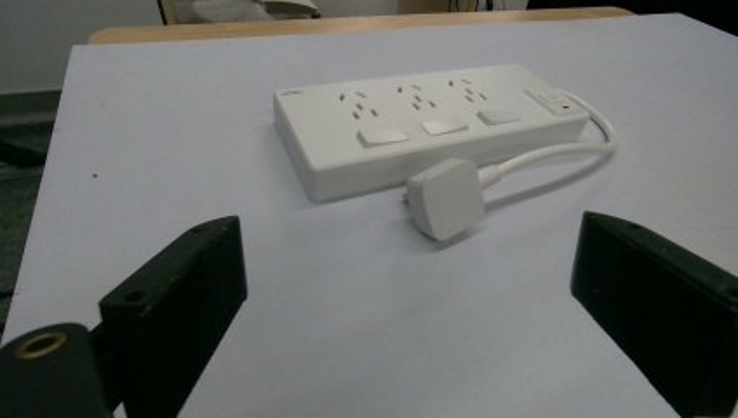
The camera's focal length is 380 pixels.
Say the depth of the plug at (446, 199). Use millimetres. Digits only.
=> 193
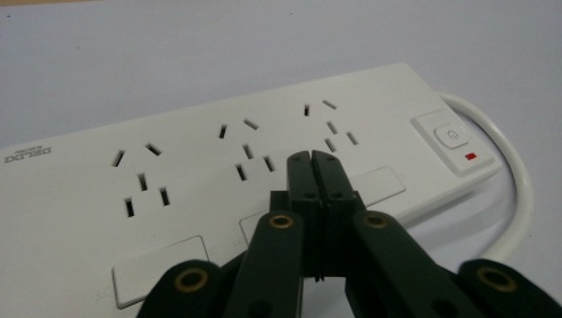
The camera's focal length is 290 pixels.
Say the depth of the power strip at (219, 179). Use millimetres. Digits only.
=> 117
